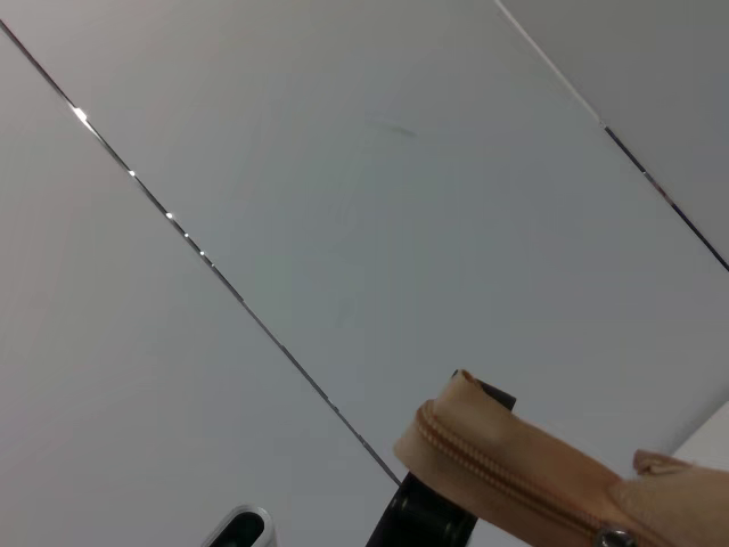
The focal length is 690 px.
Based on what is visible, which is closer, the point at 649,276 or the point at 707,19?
the point at 707,19

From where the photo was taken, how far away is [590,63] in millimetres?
695

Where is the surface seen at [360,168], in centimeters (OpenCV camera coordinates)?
(-1.2, -10.8, 69.3)

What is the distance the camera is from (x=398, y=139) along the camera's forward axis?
69.8 centimetres

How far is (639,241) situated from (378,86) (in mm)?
310

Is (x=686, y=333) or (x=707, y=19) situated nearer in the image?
(x=707, y=19)

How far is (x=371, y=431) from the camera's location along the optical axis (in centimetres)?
68.3

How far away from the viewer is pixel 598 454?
698mm

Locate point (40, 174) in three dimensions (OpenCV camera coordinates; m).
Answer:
(-0.317, -0.096, 0.665)

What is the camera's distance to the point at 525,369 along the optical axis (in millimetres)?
696

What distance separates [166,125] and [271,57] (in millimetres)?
124

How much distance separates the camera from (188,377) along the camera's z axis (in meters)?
0.669

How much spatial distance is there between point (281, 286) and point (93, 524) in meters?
0.284

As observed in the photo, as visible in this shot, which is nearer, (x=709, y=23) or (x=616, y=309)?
(x=709, y=23)

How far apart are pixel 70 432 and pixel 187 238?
0.213m

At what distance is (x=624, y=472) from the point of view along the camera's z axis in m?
0.697

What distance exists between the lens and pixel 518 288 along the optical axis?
2.296ft

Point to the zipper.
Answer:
(513,480)
